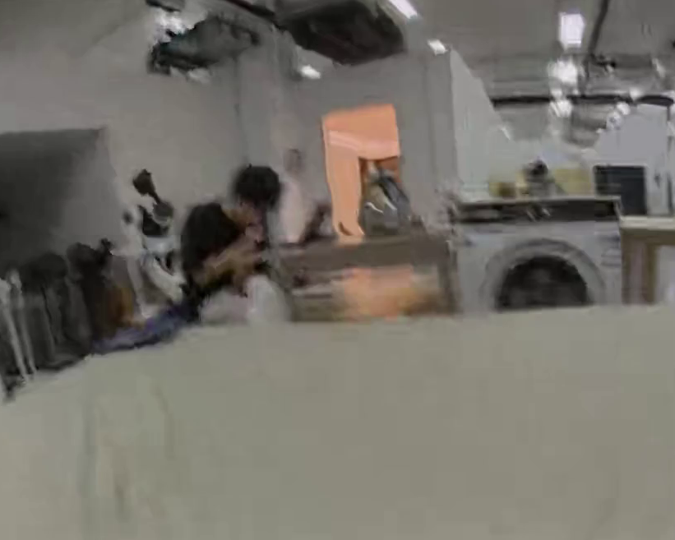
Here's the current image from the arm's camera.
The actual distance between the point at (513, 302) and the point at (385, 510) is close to 1.34 m.
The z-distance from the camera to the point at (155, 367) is 1.21 m.
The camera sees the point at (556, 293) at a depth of 1.56 m.
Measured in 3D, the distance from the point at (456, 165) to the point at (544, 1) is 3.56 m.
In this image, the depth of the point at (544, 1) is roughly 6.78 m.
